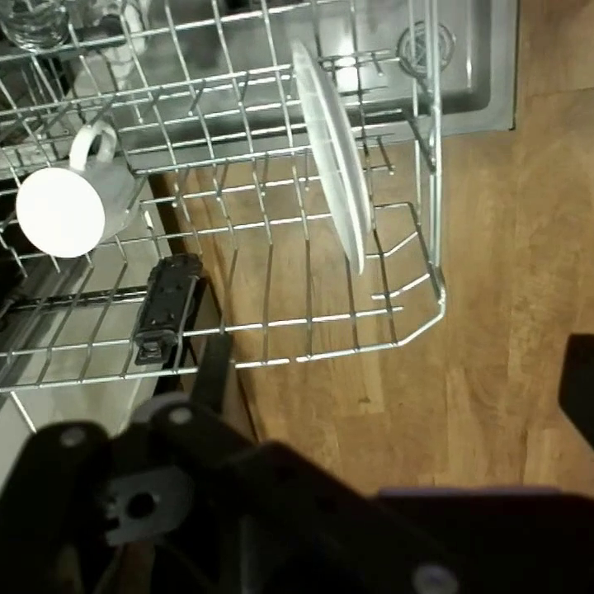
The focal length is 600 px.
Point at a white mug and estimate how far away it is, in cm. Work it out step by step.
Location: (77, 205)
Endpoints: (58, 167), (106, 239)
Span in pixels = √((106 - 58)² + (239 - 167)²) = 87 px
Real span ≈ 7.4 cm
Distance = focal length × real span / span in pixels = 600 × 7.4 / 87 = 51.0 cm
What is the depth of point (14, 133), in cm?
61.7
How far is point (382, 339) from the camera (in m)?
1.49
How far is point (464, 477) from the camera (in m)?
1.74
